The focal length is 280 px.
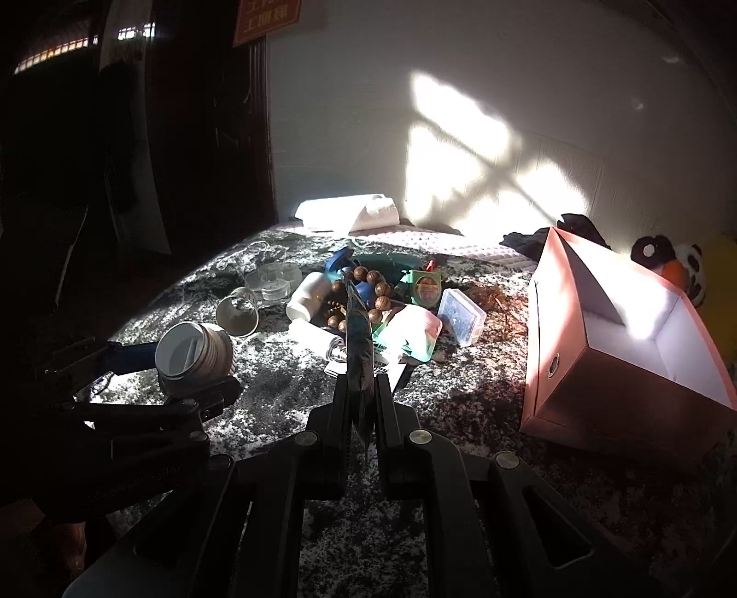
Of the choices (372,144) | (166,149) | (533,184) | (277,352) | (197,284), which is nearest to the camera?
(277,352)

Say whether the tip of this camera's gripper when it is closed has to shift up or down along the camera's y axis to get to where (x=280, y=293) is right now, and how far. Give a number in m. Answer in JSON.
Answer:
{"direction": "up", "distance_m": 0.066}

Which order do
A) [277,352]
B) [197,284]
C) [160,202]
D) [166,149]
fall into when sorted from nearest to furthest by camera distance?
1. [277,352]
2. [197,284]
3. [166,149]
4. [160,202]

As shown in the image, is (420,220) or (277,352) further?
(420,220)

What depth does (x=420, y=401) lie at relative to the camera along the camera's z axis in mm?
283

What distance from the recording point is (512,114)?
50.0 cm

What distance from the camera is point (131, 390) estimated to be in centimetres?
27.1

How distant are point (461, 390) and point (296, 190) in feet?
2.774

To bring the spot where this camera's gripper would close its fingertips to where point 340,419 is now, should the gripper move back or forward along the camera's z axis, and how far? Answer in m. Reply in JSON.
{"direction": "back", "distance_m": 0.043}

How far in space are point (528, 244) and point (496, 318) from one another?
1.040 feet

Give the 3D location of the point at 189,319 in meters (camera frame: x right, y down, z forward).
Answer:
(-0.272, 0.013, 0.388)

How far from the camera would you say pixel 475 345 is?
355 millimetres

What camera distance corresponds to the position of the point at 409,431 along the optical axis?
8.2 cm

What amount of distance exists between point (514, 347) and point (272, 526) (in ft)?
1.257

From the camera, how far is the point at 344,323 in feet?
1.190

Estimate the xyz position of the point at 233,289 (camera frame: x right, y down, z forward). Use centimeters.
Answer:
(-22.5, -3.9, 45.9)

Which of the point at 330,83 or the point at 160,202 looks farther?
the point at 160,202

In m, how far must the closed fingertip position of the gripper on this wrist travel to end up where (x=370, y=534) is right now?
0.151

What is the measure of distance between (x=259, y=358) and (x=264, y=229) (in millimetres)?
482

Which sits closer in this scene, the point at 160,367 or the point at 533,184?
the point at 160,367

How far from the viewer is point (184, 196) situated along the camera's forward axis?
133.3cm

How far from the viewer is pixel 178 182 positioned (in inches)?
51.40

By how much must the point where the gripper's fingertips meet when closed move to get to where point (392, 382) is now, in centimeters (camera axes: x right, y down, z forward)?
(3.3, 4.1, 17.5)

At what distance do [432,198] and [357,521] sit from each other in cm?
75.4

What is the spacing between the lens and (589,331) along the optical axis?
1.182ft

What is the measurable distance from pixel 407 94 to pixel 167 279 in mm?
1819

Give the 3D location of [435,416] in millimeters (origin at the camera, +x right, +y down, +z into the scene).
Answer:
(75, 107, 268)
